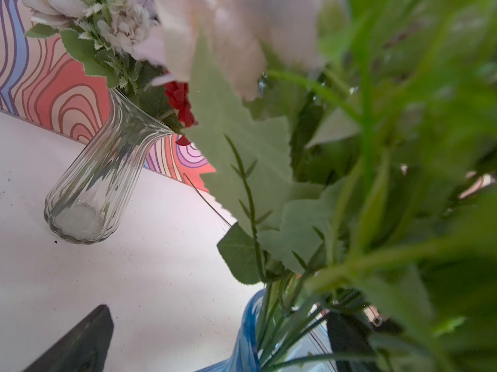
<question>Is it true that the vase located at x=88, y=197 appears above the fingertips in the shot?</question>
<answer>Yes.</answer>
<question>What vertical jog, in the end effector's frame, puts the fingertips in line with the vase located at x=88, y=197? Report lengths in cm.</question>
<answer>It's 5.3 centimeters down.</answer>
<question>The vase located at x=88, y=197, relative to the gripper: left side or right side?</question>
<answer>Pretty sure it's left.</answer>
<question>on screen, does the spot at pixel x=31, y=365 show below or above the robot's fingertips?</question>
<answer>The spot at pixel x=31, y=365 appears below the robot's fingertips in the photo.</answer>
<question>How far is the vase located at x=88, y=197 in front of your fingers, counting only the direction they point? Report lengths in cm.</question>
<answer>Estimated 20.1 centimeters.</answer>
